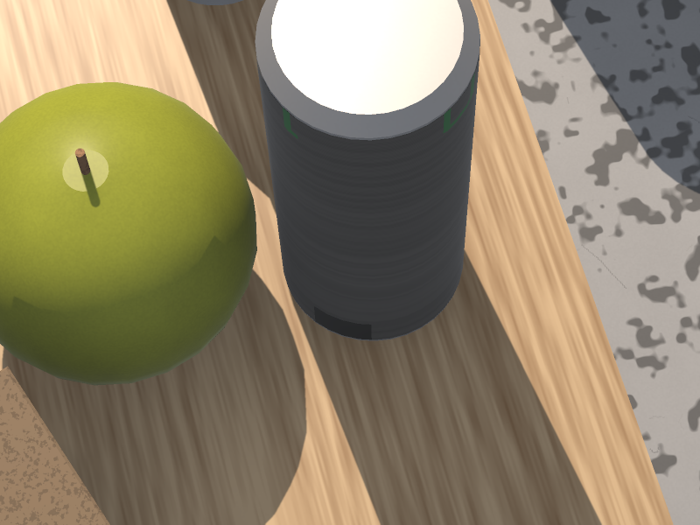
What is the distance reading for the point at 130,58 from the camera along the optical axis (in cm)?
61.2

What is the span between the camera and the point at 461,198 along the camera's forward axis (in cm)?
51.5

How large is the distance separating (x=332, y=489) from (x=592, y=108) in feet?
0.474

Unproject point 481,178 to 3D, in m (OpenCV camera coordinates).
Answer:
(0.040, -0.025, 0.593)

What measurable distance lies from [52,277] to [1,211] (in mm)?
23

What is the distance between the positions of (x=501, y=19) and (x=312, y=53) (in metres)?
0.170

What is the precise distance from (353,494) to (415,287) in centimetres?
6.3

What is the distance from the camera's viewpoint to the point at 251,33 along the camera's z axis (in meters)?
0.615

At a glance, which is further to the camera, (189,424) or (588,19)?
(588,19)

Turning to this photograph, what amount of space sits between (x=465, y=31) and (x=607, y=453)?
0.152 m

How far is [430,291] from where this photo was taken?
1.801 feet

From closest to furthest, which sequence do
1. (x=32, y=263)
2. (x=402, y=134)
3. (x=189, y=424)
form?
(x=402, y=134)
(x=32, y=263)
(x=189, y=424)

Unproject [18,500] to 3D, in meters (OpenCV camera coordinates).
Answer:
(-0.081, 0.058, 0.482)

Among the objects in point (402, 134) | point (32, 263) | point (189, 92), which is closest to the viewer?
point (402, 134)

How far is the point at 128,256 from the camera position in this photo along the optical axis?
50.6 centimetres

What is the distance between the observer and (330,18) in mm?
461

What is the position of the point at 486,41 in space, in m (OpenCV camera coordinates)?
(0.042, -0.069, 0.612)

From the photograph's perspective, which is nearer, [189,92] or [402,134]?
[402,134]

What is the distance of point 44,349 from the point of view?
52.1 centimetres

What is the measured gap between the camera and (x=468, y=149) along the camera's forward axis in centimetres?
49.5

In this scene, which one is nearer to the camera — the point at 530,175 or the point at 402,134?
the point at 402,134

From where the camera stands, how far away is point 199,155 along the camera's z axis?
20.58 inches

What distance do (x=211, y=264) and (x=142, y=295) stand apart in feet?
0.069
